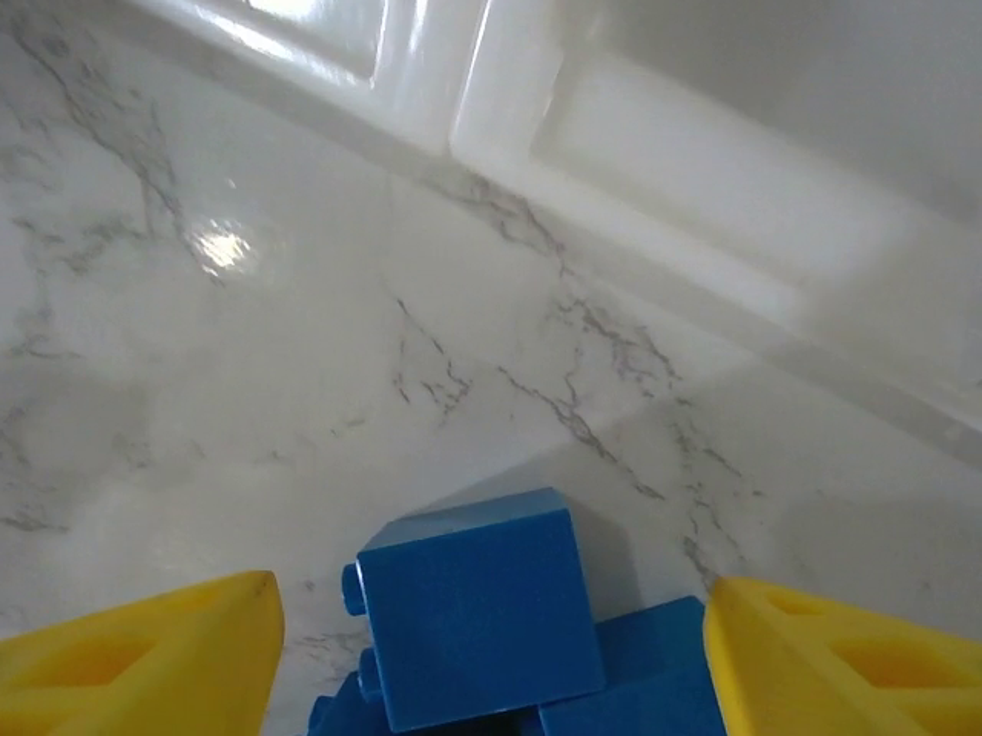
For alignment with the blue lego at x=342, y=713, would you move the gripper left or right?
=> left
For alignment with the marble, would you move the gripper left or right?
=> left
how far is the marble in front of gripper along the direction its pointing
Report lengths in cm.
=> 6.0
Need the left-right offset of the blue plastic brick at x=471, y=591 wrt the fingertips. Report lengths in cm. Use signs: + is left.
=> +0.4
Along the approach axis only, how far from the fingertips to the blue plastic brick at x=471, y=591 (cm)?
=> 1.0
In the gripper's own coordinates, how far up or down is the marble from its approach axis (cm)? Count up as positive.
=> +1.9
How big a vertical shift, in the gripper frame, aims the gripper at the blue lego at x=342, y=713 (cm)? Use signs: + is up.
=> -3.5
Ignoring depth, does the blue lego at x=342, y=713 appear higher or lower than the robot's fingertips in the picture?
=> lower
